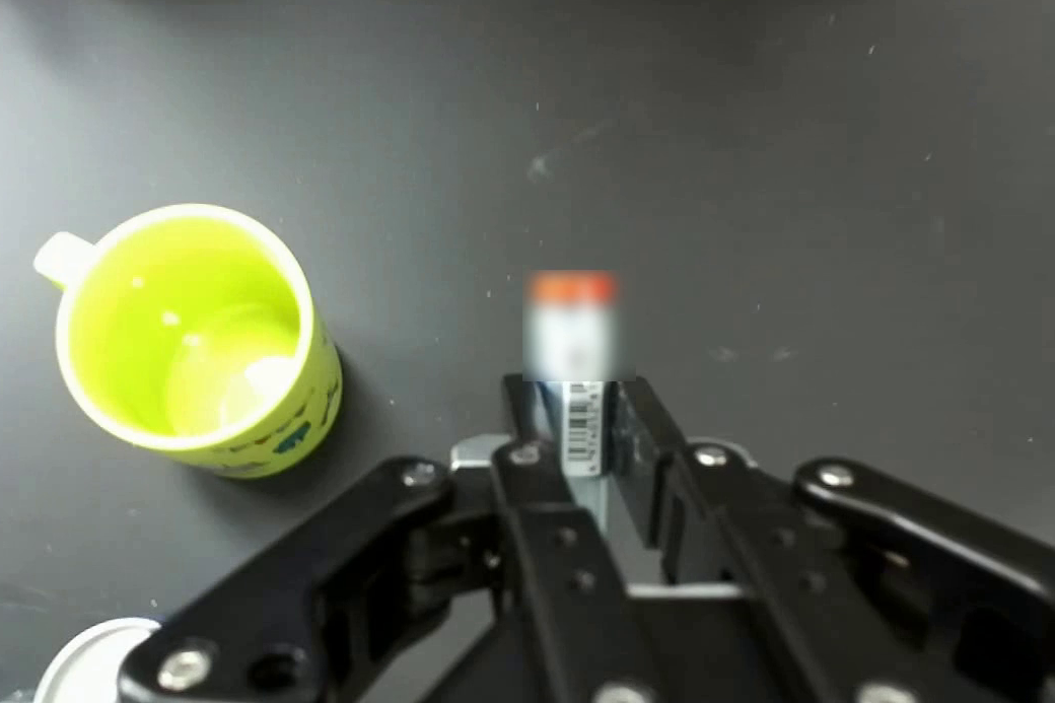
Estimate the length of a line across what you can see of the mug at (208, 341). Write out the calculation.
Real size ≈ 8.5 cm
Endpoints: (64, 379), (317, 314)
Size in the image = √((317 - 64)² + (379 - 314)²) = 261 px
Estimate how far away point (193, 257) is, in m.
0.29
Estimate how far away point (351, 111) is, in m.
0.38
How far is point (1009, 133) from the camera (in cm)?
38.8
